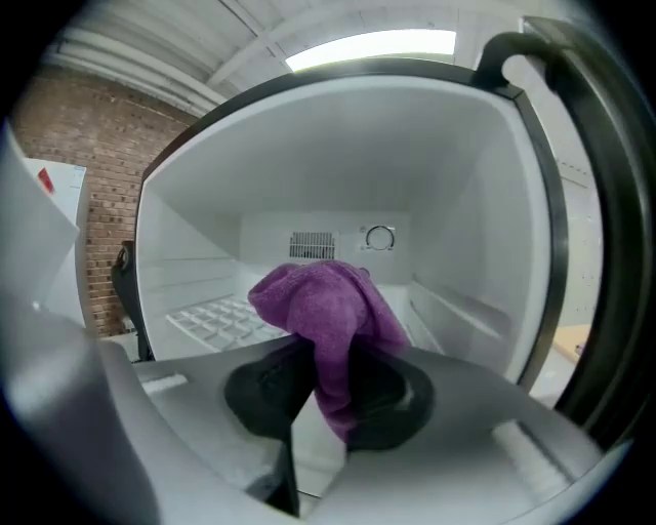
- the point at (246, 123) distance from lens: 6.7 cm.
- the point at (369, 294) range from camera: 9.6 cm.
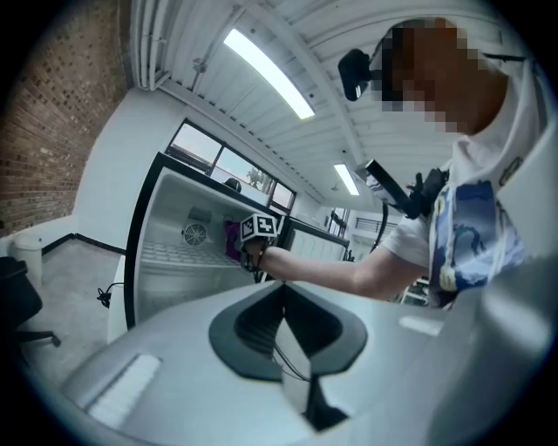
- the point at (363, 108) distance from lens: 116.4 cm.
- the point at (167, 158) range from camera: 17.5 cm.
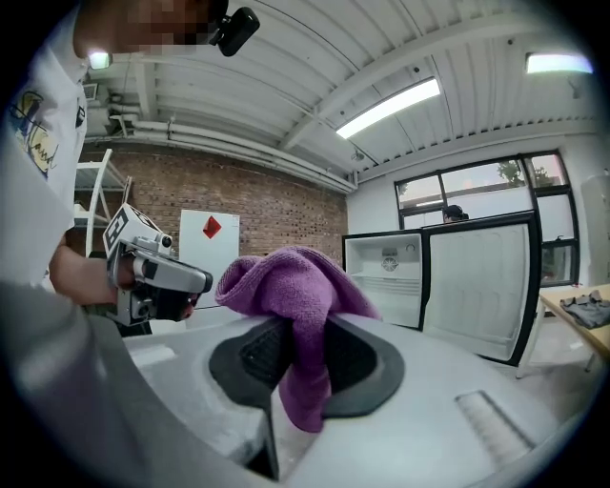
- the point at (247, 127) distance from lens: 162.5 cm.
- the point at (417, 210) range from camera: 232.8 cm.
